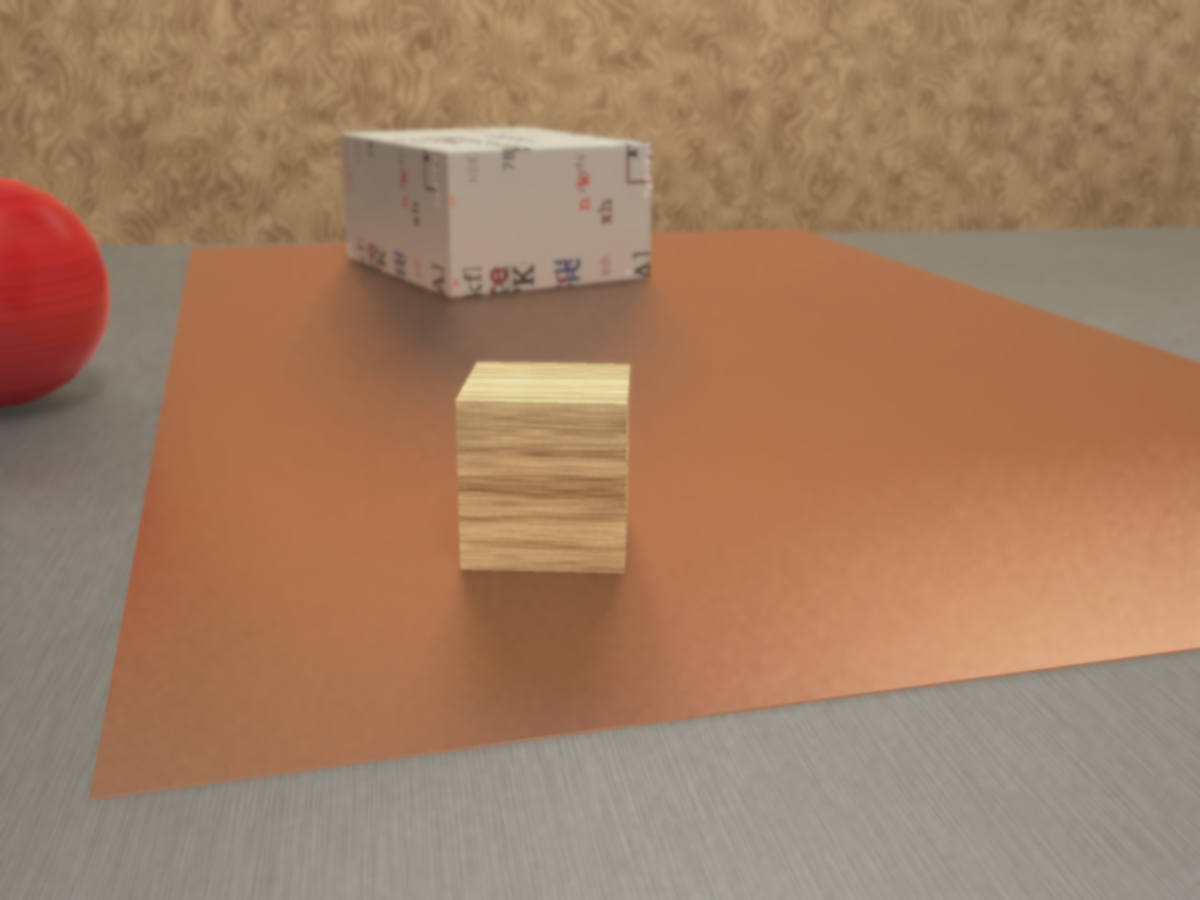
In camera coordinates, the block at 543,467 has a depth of 23 centimetres.
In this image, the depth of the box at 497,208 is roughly 49 centimetres.
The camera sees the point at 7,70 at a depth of 73 centimetres.
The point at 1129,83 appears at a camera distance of 84 centimetres.
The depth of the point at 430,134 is 56 centimetres.
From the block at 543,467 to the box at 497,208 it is 28 centimetres.
